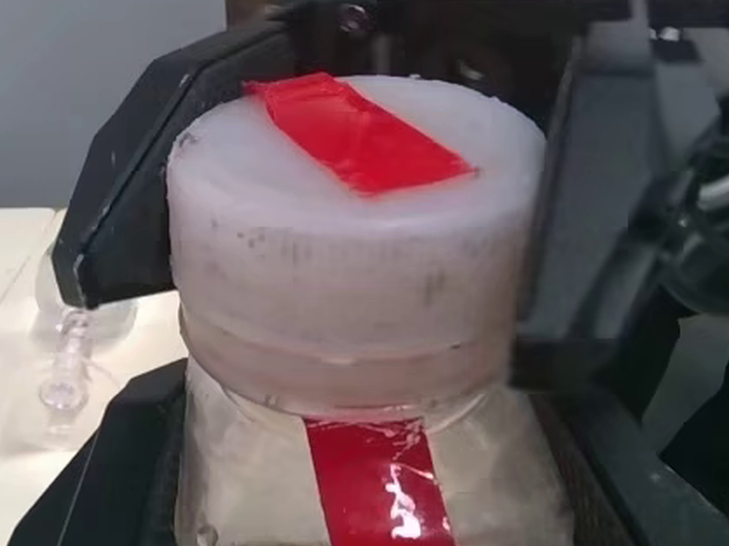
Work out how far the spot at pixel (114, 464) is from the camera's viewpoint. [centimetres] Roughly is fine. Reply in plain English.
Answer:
Looking through the camera, the spot at pixel (114, 464) is about 7 cm away.
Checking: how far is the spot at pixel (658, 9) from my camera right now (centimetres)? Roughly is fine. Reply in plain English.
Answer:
The spot at pixel (658, 9) appears at a camera distance of 11 cm.
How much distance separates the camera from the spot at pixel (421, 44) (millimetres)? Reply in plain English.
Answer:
In camera coordinates, the spot at pixel (421, 44) has a depth of 119 mm.
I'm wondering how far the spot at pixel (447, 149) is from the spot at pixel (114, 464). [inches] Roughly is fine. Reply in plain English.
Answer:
The actual distance between the spot at pixel (114, 464) and the spot at pixel (447, 149) is close to 2 in.
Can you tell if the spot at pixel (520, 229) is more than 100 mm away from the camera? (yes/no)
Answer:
no
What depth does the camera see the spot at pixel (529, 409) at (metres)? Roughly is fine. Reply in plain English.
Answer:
The spot at pixel (529, 409) sits 0.08 m from the camera.
